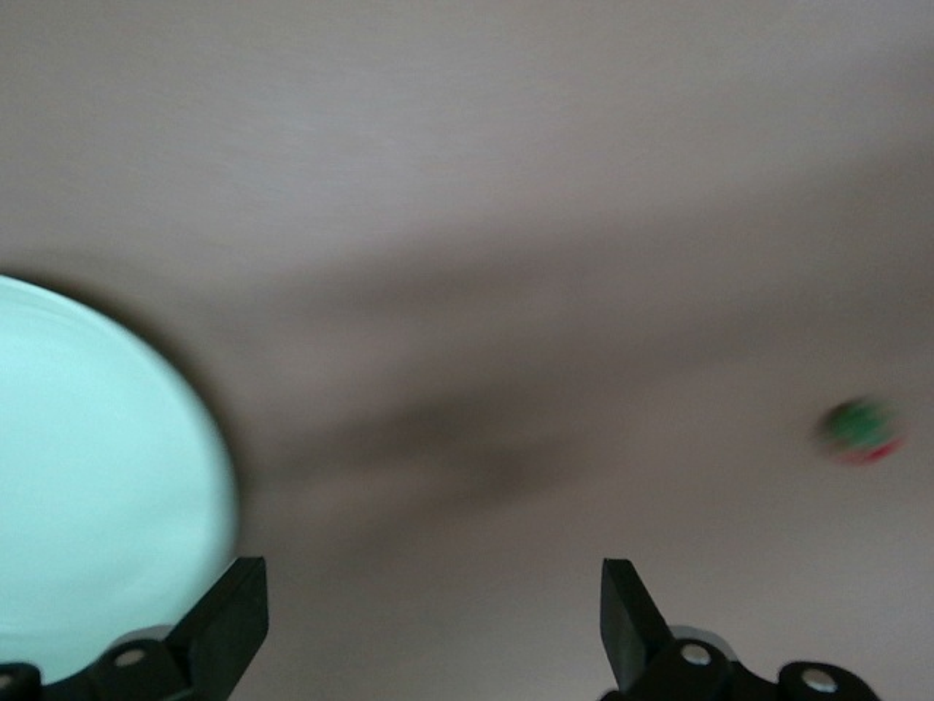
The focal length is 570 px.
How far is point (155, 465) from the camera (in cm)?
26.5
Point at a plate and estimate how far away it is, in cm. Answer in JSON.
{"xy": [88, 484], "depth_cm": 26.4}
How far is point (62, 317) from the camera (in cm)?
23.9
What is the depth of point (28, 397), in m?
0.25
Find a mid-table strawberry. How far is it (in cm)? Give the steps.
Position in the image: (860, 427)
Endpoints: (820, 443), (894, 420)
Apparent size = √((894 - 820)² + (443 - 420)²) = 77 px
Actual size ≈ 4.7 cm
Depth = focal length × actual size / apparent size = 570 × 4.7 / 77 = 34.8 cm
